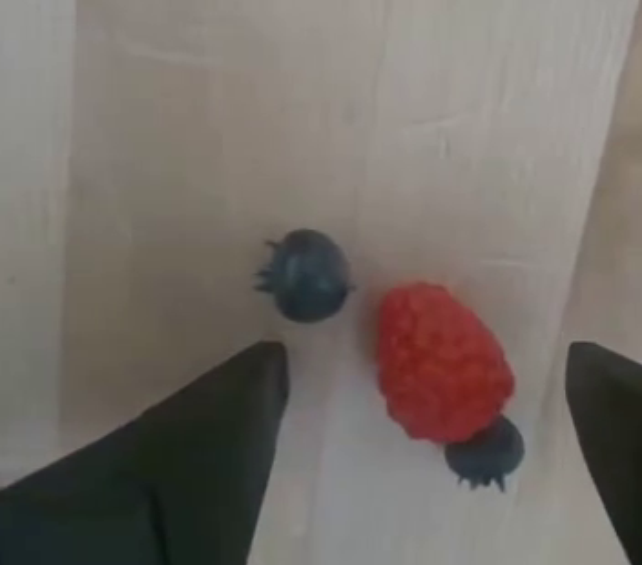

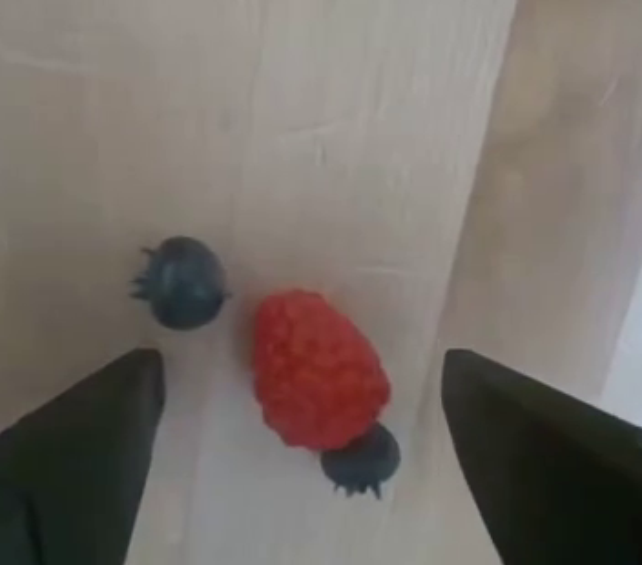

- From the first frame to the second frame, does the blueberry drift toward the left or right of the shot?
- Left.
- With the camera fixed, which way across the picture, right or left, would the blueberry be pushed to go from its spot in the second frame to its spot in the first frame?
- Right.
